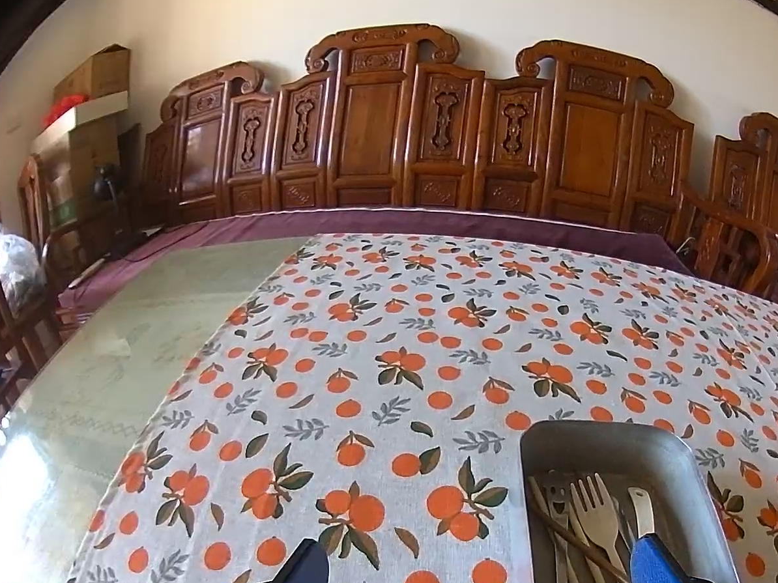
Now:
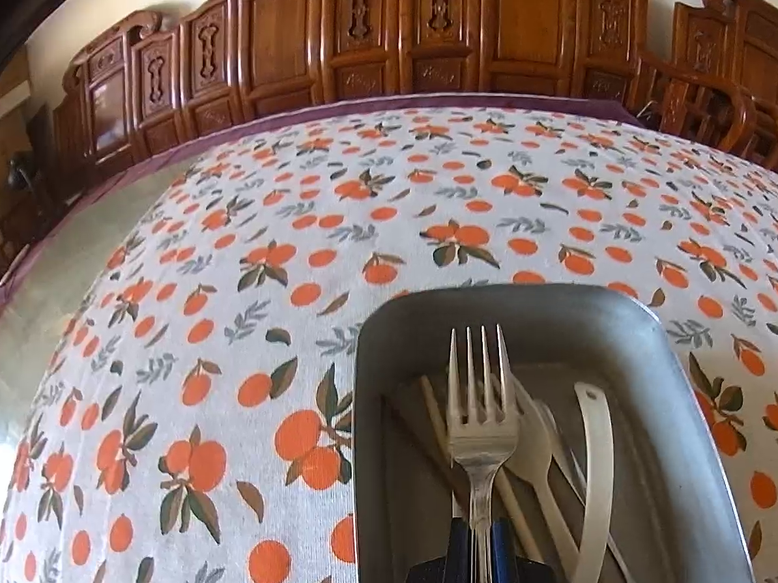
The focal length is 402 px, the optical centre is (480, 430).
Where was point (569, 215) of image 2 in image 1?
[627, 362]
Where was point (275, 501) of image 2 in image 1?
[429, 545]
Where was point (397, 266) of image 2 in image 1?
[508, 391]
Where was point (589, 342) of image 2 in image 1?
[644, 462]
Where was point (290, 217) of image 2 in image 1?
[413, 329]
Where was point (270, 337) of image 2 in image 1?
[414, 427]
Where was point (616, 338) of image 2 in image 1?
[662, 460]
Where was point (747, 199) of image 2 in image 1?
[764, 341]
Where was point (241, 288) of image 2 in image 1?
[381, 382]
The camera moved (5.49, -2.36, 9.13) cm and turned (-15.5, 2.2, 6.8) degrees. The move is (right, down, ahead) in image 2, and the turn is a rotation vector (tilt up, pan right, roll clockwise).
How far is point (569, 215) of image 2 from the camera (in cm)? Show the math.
Match in image 1: (627, 362)
Lens distortion: too large to triangulate
Depth by eye ~ 28.3 cm
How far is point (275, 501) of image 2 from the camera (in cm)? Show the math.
Match in image 1: (429, 545)
Lens distortion: too large to triangulate
Depth by eye ~ 16.3 cm
